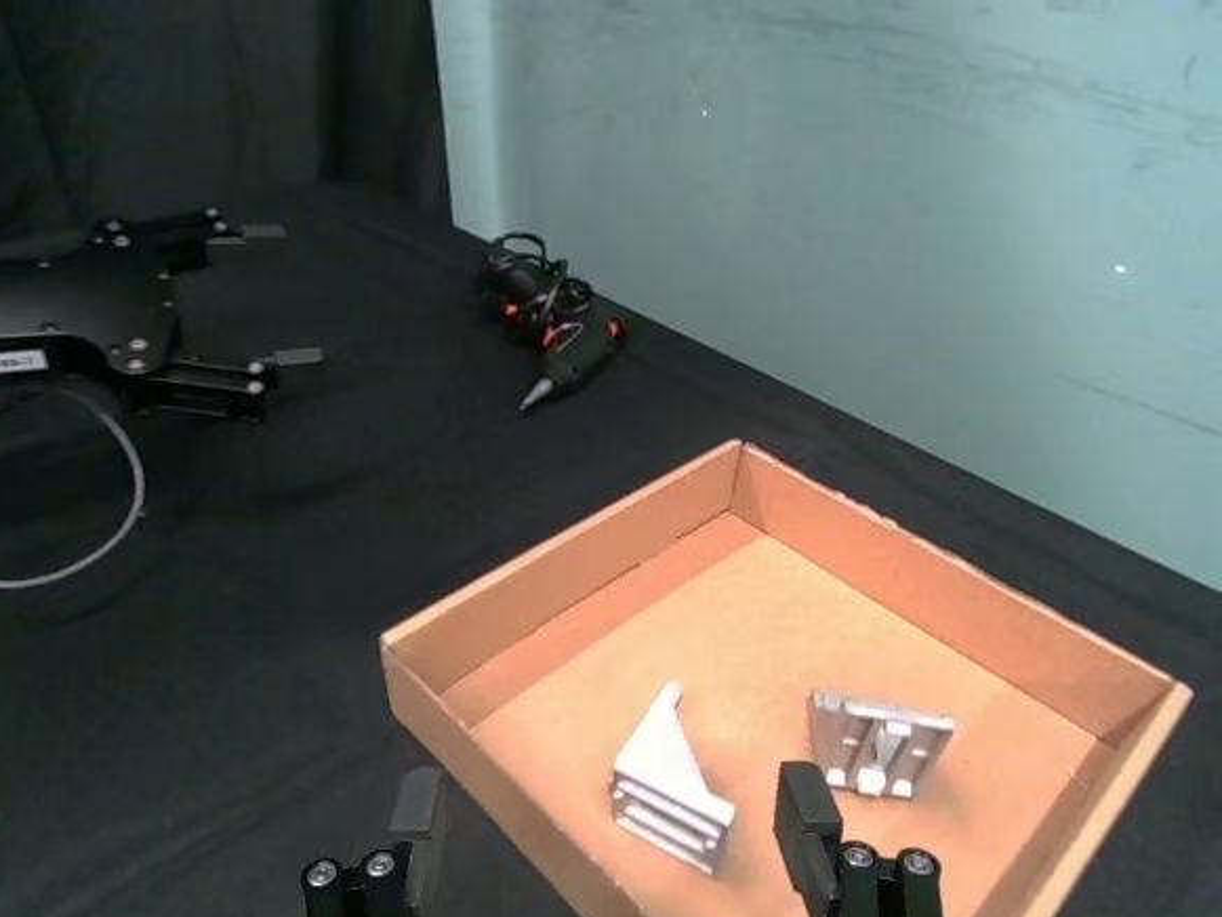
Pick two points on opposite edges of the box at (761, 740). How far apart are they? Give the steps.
Real size ~ 20.3 cm
Edges: (480, 581), (1056, 908)
Size in the image = sqrt((1056 - 480)**2 + (908 - 581)**2) = 662 px
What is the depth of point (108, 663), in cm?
32.5
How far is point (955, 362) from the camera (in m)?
0.709
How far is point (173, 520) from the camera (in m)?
0.394
